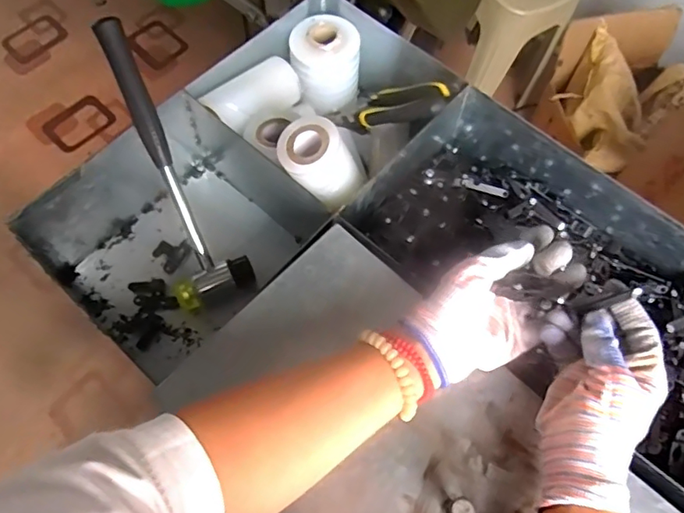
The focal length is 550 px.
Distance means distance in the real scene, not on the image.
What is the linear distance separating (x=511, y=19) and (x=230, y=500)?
1.259m

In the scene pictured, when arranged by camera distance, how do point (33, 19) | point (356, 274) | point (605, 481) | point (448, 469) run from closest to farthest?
point (605, 481) → point (448, 469) → point (356, 274) → point (33, 19)

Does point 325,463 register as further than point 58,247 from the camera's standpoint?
No

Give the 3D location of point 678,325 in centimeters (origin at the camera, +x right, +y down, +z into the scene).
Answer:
(30.5, 6.3, 49.5)

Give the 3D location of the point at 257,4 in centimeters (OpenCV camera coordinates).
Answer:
(-13.3, -39.9, 86.6)

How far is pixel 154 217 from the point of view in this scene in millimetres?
609

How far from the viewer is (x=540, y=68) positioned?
1472 mm

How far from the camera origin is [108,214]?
0.593m

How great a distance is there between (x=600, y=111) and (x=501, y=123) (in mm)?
895

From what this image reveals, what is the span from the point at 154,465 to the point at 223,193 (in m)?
0.401

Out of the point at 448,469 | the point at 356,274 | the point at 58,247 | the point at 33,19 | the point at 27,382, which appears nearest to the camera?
the point at 448,469

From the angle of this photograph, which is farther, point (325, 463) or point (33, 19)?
point (33, 19)

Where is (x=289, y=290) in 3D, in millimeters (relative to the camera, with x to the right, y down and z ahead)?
(-42, 27, 436)

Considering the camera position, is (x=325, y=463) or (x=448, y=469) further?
(x=448, y=469)

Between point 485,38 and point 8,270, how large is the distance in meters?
1.338

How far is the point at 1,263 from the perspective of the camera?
1435 millimetres

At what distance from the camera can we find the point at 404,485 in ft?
1.262

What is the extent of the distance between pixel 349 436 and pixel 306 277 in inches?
5.62

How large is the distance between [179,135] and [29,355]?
1.001 meters

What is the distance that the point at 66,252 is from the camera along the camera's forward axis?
56.9cm

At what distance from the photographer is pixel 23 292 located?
1412 millimetres

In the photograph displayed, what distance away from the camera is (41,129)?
1.557m

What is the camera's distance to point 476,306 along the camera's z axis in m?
0.395
